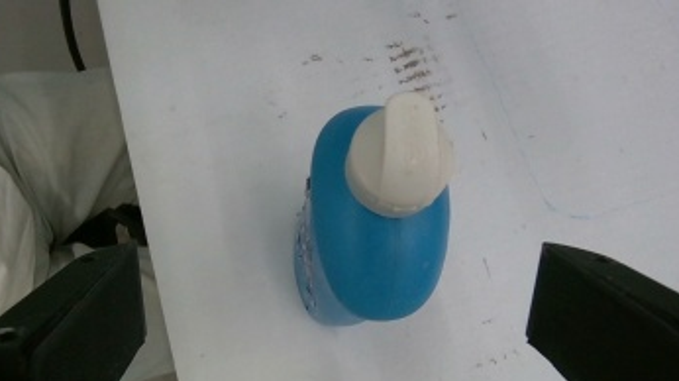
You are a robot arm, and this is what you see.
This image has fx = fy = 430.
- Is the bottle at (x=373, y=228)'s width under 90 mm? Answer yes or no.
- Yes.
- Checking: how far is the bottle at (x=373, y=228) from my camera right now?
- 14.5 cm.
